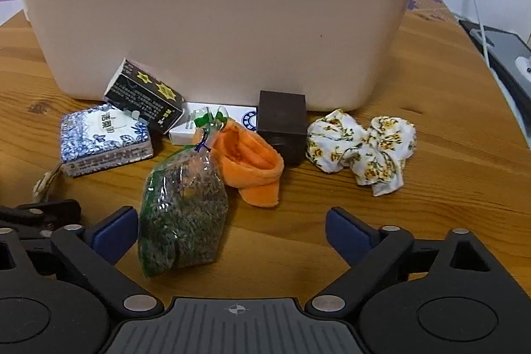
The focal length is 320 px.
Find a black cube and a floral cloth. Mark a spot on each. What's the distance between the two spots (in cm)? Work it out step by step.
Black cube: pixel (282, 113), depth ≈ 20.7 cm
Floral cloth: pixel (377, 152), depth ≈ 19.9 cm
Difference in the image plane ≈ 6.9 cm
Depth difference = 20.7 - 19.9 = 0.8 cm
Straight-line distance = √(difference in the image plane² + depth difference²) = √(6.9² + 0.8²) = 6.9 cm
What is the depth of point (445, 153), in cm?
22.9
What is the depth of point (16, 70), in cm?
29.6
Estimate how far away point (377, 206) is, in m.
0.195
